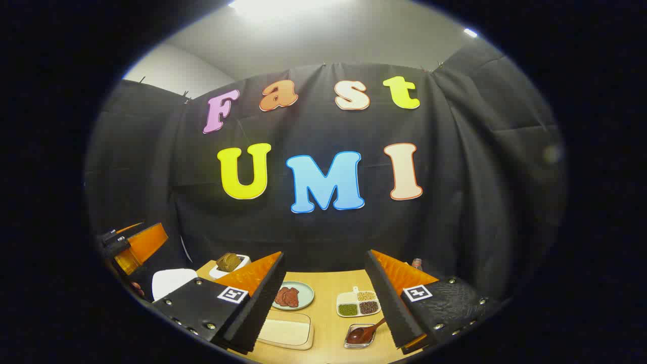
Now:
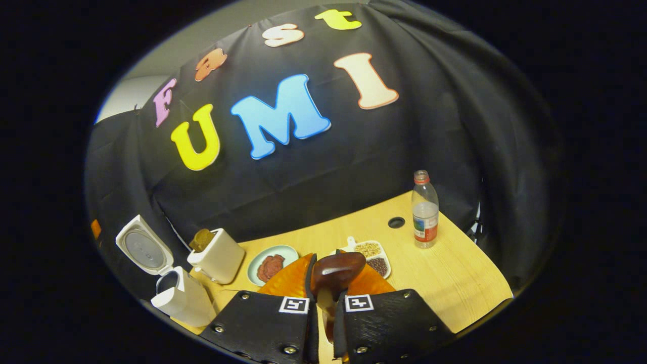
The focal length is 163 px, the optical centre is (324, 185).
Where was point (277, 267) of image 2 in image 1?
[294, 297]
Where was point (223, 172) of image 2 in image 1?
[258, 209]
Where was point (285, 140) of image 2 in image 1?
[324, 206]
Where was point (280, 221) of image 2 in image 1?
[293, 263]
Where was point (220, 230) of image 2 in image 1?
[246, 258]
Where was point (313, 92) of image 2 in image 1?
[360, 173]
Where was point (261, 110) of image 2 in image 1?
[314, 173]
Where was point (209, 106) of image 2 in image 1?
[267, 146]
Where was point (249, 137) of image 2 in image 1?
[295, 193]
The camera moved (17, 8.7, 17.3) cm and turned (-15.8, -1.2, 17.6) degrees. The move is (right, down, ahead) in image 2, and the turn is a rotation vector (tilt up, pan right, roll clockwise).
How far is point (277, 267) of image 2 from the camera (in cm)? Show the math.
In image 1: (294, 297)
Lens distortion: too large to triangulate
Depth by eye ≈ 45.0 cm
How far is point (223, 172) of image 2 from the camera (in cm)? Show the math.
In image 1: (258, 209)
Lens distortion: too large to triangulate
Depth by eye ≈ 61.9 cm
